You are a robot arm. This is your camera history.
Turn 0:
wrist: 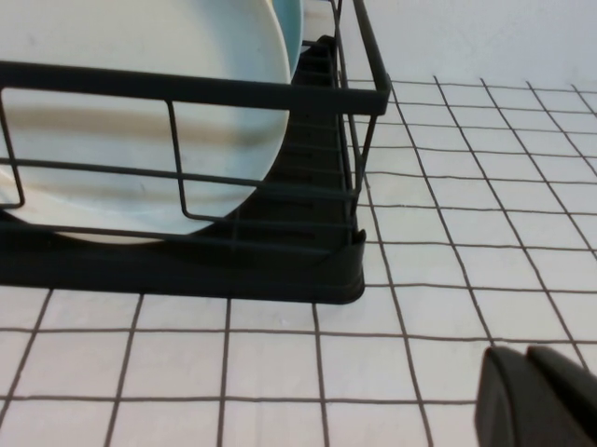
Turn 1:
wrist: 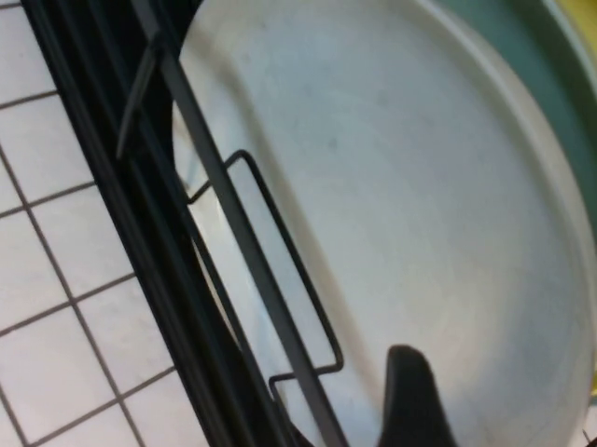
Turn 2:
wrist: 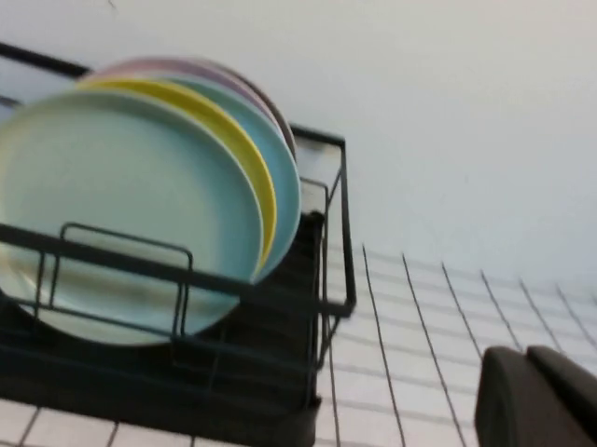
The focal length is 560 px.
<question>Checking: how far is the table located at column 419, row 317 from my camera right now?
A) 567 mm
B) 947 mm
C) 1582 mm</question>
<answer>A</answer>
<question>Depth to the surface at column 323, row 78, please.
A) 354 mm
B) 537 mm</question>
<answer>B</answer>
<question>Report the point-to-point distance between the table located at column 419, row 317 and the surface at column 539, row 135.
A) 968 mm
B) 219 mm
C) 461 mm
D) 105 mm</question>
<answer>B</answer>
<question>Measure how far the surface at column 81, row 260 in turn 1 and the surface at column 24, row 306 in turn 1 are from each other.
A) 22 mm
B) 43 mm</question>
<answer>B</answer>
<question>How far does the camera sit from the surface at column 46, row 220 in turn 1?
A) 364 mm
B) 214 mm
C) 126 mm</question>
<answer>A</answer>
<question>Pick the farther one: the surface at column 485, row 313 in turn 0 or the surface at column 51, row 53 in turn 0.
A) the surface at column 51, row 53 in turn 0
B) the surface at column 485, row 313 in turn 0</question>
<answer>B</answer>
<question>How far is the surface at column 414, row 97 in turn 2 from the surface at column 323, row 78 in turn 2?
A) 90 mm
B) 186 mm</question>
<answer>A</answer>
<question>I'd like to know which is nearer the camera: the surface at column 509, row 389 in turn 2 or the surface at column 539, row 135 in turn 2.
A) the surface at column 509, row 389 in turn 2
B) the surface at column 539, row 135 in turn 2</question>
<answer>A</answer>
